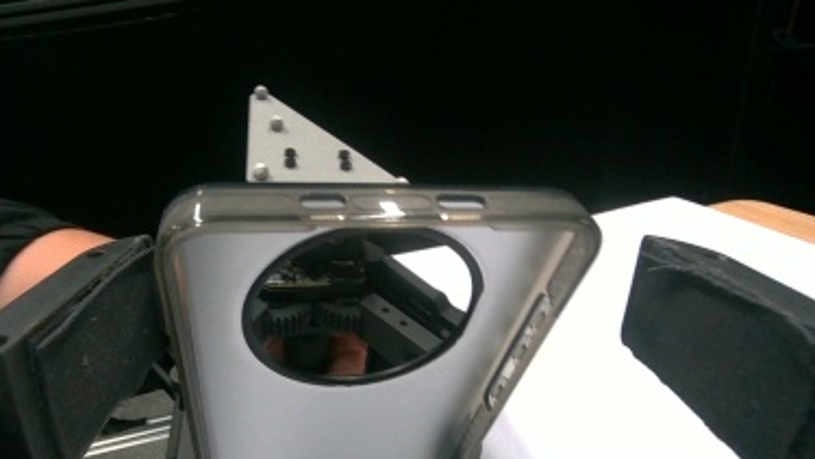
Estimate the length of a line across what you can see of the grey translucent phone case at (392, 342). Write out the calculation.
Actual span ≈ 8.0 cm
Endpoints: (174, 342), (540, 342)
Span in the image = 540 - 174 = 366 px
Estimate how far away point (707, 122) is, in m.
1.283
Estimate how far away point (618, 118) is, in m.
1.290
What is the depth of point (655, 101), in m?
1.286
